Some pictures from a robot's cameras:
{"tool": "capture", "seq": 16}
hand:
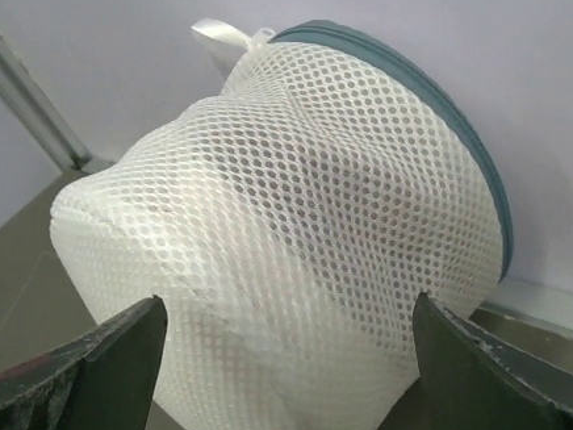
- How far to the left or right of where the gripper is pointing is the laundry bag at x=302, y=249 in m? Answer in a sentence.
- Taken left-right from the claw, the laundry bag at x=302, y=249 is located 0.004 m right.
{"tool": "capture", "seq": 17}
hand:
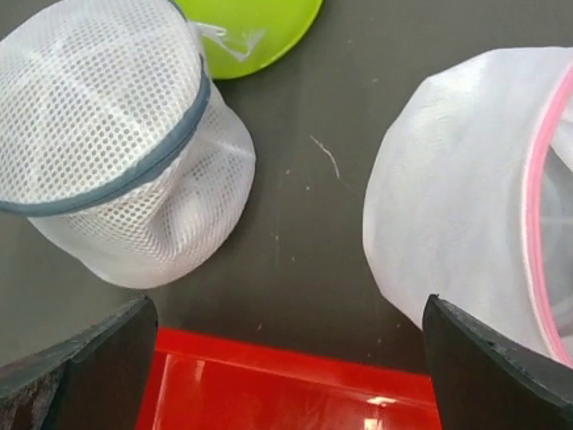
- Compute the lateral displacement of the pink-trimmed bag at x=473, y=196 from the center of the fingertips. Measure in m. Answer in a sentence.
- Lining my fingers up with the pink-trimmed bag at x=473, y=196 takes a sideways move of 0.086 m right.
